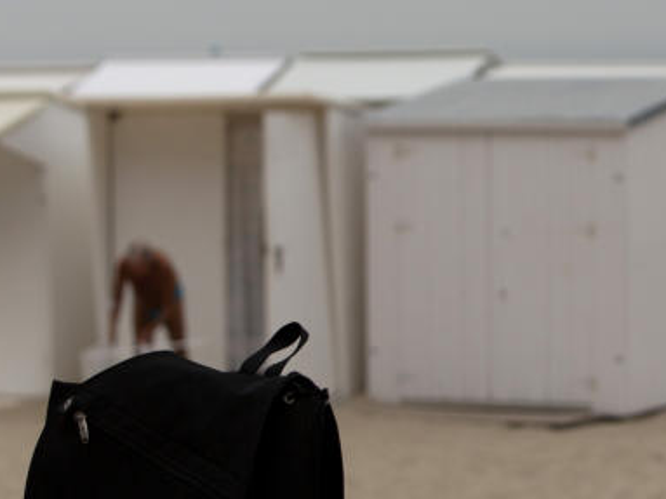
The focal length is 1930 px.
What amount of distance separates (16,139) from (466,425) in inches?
168

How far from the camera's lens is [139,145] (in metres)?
16.7

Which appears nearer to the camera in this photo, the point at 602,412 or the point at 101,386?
the point at 101,386

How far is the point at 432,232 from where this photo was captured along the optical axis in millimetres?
15299

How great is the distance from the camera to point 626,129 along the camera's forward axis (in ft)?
47.8

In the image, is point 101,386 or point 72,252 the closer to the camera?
point 101,386

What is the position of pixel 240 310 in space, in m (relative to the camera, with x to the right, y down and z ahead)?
(-0.79, 0.52, 16.53)

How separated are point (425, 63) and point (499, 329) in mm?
7151

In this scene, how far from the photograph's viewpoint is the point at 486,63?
22359 millimetres

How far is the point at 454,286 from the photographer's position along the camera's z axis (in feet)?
50.1

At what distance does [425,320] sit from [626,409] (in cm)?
173

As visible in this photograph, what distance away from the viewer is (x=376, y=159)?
15.4 metres

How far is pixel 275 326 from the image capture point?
15.3 m

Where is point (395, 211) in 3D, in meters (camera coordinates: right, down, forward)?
(0.50, -0.30, 15.42)

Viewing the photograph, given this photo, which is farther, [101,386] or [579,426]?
[579,426]

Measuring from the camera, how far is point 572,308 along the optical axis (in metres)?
14.9

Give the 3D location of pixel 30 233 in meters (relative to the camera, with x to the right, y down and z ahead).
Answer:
(-2.47, -0.13, 15.69)

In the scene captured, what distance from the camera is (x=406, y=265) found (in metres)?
15.4

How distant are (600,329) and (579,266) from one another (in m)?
0.51

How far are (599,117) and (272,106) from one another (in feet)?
8.74

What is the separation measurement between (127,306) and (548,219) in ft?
12.1
